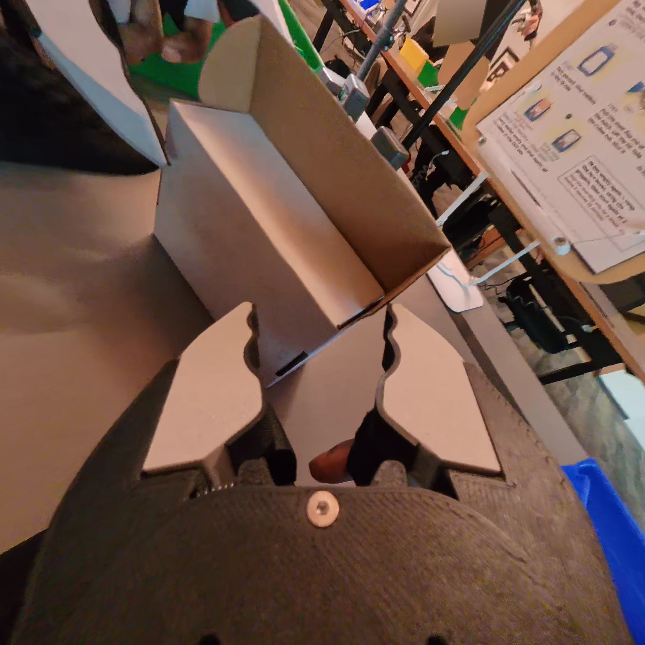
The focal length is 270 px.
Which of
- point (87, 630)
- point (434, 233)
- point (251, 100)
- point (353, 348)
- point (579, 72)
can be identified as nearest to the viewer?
point (87, 630)

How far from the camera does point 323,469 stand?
0.20 meters

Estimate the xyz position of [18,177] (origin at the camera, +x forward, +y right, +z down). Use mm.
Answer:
(183, -205, -98)

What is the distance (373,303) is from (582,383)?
4.29 metres

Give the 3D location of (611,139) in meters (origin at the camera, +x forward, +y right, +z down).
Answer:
(0.340, 0.364, -0.230)

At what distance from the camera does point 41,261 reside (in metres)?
0.17

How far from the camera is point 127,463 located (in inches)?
2.38

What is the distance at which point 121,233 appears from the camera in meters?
0.20

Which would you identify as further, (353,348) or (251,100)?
(353,348)

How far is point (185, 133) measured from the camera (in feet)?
0.48

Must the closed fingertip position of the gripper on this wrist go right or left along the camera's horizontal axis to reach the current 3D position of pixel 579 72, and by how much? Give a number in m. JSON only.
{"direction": "right", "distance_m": 0.340}

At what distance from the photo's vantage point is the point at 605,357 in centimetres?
132.2

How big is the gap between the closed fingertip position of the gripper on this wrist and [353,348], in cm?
14.7

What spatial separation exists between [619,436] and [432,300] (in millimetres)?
4210

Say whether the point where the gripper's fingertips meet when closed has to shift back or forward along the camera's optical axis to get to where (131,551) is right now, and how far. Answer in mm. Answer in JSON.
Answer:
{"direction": "back", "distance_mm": 100}

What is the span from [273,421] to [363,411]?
0.10 m

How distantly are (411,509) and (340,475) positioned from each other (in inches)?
6.80

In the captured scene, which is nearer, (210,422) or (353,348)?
(210,422)

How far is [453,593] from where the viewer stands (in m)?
0.04

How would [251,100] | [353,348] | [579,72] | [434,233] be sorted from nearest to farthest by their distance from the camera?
1. [434,233]
2. [251,100]
3. [353,348]
4. [579,72]

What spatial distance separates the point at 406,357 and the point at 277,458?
0.439 ft

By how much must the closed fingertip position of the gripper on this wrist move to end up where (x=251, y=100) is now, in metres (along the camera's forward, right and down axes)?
(0.021, -0.043, -0.128)

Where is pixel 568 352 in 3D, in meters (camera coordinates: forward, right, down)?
(3.331, 3.029, 0.366)

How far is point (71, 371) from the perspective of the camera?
151mm

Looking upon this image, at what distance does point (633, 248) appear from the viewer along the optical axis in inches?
12.98

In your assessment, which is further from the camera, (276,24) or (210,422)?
(276,24)

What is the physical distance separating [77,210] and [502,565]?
28.0cm
